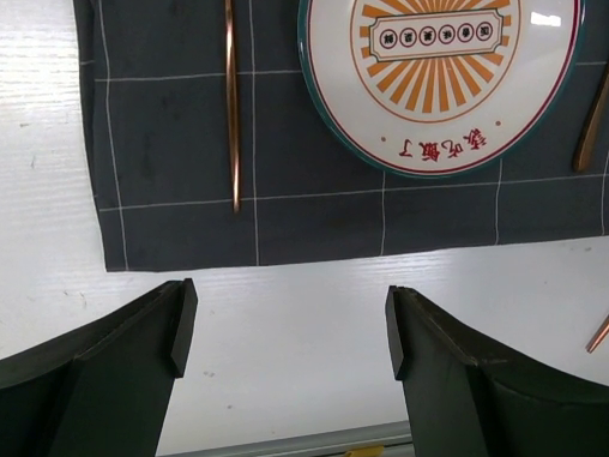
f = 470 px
Input: What's the depth to the spot at (325, 187)?
A. 0.164 m B. 0.241 m C. 0.355 m D. 0.522 m
Output: C
Input: The spot at (496, 293) and the spot at (347, 60): which is further from the camera?
A. the spot at (347, 60) B. the spot at (496, 293)
Output: B
Input: i need the depth for the spot at (592, 1)
A. 0.499 m B. 0.232 m C. 0.340 m D. 0.158 m
Output: C
Input: What is the true 3D distance from the spot at (325, 187) to the spot at (496, 293)?
A. 0.104 m B. 0.647 m C. 0.191 m D. 0.351 m
Output: C
Input: Depth of the spot at (216, 44) from the viewer?
A. 0.583 m B. 0.310 m
Output: B
Input: Length of the straight line joining the spot at (2, 335) and the spot at (216, 44)?
A. 0.561 m B. 0.271 m
Output: B
